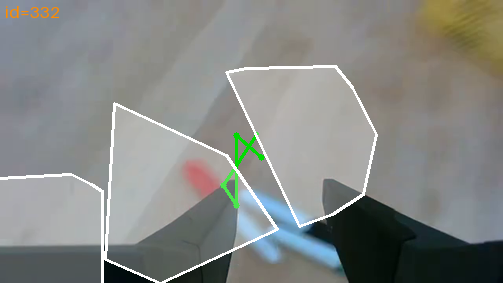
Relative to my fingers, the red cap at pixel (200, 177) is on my left.
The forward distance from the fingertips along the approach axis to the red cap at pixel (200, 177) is 7 centimeters.
